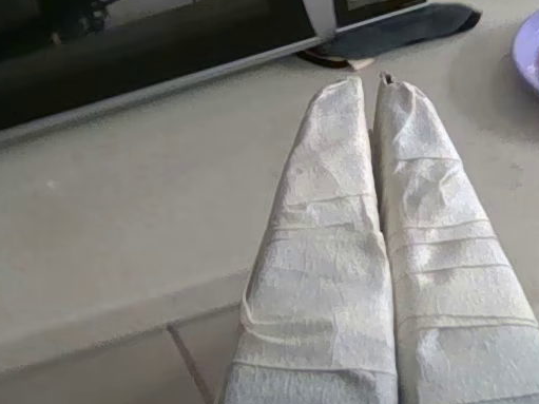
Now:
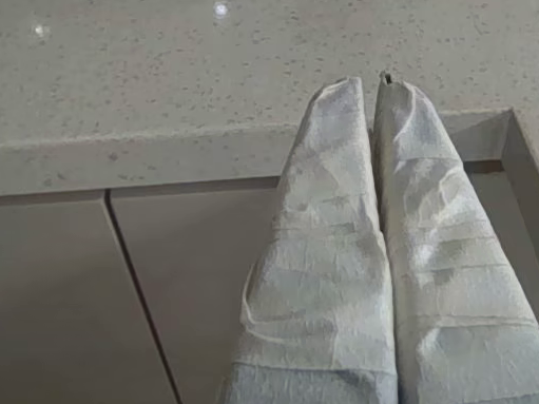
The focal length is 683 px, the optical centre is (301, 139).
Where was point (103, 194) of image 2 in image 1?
[167, 327]
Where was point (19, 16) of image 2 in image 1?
[85, 215]
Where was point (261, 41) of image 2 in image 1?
[254, 198]
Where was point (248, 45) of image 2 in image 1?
[247, 203]
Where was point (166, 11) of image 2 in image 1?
[185, 189]
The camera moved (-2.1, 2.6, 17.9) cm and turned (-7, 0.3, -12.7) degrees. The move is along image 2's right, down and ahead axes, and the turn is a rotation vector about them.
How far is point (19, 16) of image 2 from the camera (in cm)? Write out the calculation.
Same point in image 1: (85, 215)
Lens distortion: small
Corrected for the turn = (85, 215) rotated by (7, -0.3, 12.7) degrees = (79, 82)
Shift in y = 82 − 16 = 66 px
Pixels from centre = 82 − 139 = -57 px
Depth = (focal length × move down − pixels from centre × move ahead) / shift = (683 × 2.6 − (-57) × 17.9) / 66 = (1775.8 − (-1020.3)) / 66 = 2796.1 / 66 = 42.4 cm
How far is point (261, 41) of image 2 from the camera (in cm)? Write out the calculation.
Same point in image 1: (254, 198)
Lens distortion: small
Corrected for the turn = (254, 198) rotated by (7, -0.3, 12.7) degrees = (248, 103)
Shift in y = 103 − 41 = 62 px
Pixels from centre = 103 − 139 = -36 px
Depth = (focal length × move down − pixels from centre × move ahead) / shift = (683 × 2.6 − (-36) × 17.9) / 62 = (1775.8 − (-644.4)) / 62 = 2420.2 / 62 = 39.0 cm
